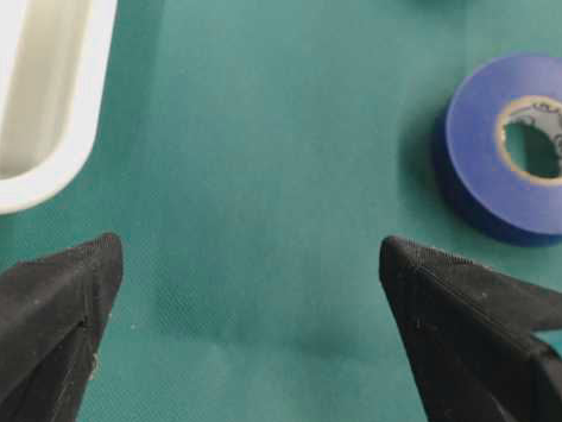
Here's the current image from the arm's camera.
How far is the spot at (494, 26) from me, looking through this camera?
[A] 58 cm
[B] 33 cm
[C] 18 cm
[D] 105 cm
[B] 33 cm
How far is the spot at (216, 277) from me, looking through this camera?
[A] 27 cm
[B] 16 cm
[A] 27 cm
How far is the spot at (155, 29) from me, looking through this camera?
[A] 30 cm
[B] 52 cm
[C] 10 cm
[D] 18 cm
[A] 30 cm
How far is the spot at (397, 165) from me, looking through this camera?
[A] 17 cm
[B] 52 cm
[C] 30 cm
[C] 30 cm
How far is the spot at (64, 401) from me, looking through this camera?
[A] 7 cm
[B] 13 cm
[B] 13 cm
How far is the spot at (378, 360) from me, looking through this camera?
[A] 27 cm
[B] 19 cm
[A] 27 cm
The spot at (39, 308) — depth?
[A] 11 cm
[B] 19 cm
[A] 11 cm
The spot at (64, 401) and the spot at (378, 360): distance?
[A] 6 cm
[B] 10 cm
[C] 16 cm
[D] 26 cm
[C] 16 cm
